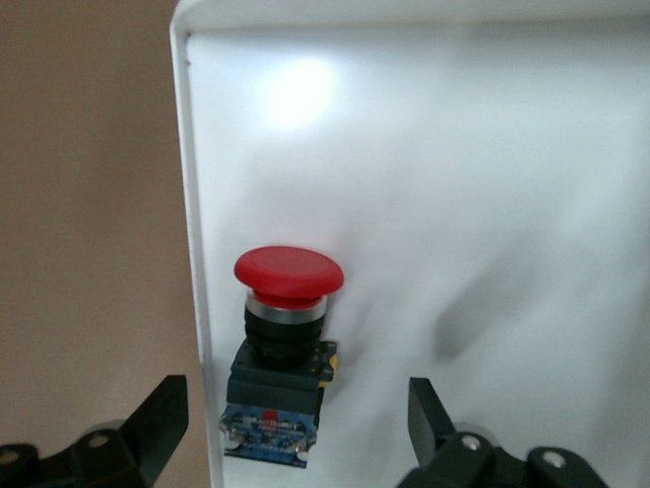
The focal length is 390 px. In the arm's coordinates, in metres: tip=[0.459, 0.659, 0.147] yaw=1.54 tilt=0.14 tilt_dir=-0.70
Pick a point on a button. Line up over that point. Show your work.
Button: pixel (279, 345)
Where the gripper would land: (305, 371)
Error right in the picture ≈ -0.011 m
Error up in the picture ≈ 0.011 m
Picture right, in the arm's axes = (cos(yaw), sin(yaw)) = (cos(1.54), sin(1.54)) = (0.031, 1.000)
Picture up, in the arm's axes = (-sin(yaw), cos(yaw)) = (-1.000, 0.031)
Move = error right · picture right + error up · picture up = -0.011 · (0.031, 1.000) + 0.011 · (-1.000, 0.031) = (-0.011, -0.011) m
New position = tip + move = (0.459, 0.659) + (-0.011, -0.011) = (0.448, 0.648) m
Distance to move = √((-0.011)² + (-0.011)²) = 0.016 m
Already lined up (within 0.02 m)? 0.016 < 0.02, so yes
